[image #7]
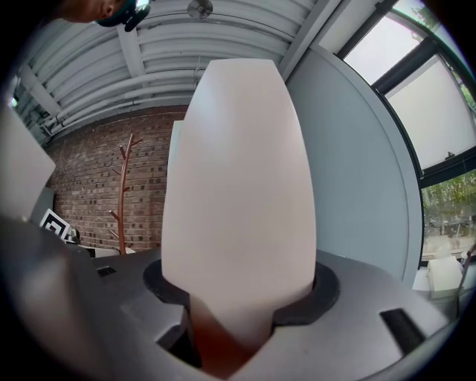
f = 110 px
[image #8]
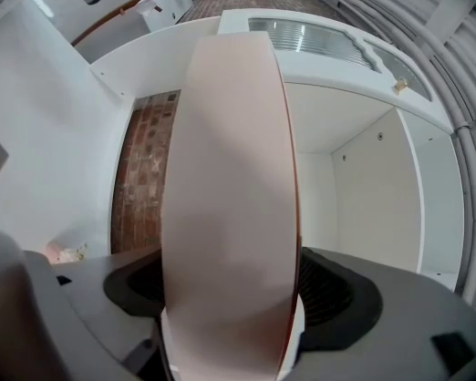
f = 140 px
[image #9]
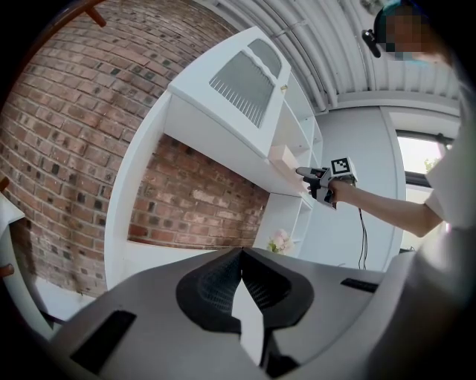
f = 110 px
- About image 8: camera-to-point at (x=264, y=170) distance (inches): 3.0
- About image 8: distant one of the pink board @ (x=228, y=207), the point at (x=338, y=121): point at (x=338, y=121)
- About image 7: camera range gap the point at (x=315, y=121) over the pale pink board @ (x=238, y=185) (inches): 32.8
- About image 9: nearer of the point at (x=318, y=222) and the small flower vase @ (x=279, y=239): small flower vase @ (x=279, y=239)
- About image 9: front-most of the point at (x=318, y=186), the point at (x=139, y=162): point at (x=139, y=162)
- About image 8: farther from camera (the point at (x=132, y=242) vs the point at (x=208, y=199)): point at (x=132, y=242)
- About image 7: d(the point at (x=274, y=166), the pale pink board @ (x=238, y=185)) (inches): 1.0
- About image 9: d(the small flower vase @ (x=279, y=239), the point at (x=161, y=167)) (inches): 24.0
